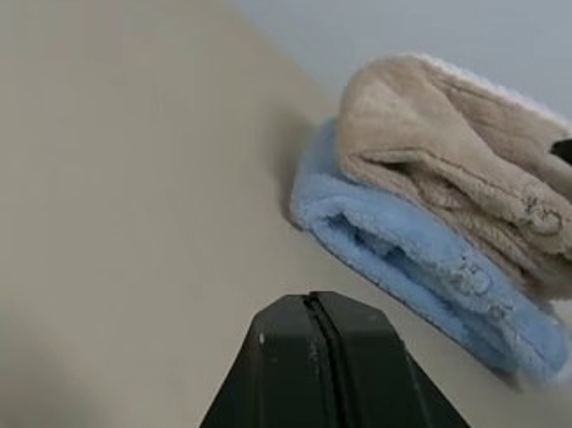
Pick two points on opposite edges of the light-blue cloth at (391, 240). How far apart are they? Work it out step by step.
True size ≈ 16.9 cm
Endpoints: (300, 159), (551, 382)
Apparent size = √((551 - 300)² + (382 - 159)²) = 336 px
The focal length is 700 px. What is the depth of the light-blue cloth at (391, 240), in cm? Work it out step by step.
Depth = focal length · true size / apparent size = 700 · 16.9 / 336 = 35.2 cm
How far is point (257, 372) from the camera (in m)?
0.071
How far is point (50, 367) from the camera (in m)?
0.168
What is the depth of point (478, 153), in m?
0.333
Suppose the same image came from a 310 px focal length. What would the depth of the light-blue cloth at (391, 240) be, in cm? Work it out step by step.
Depth = focal length · true size / apparent size = 310 · 16.9 / 336 = 15.6 cm
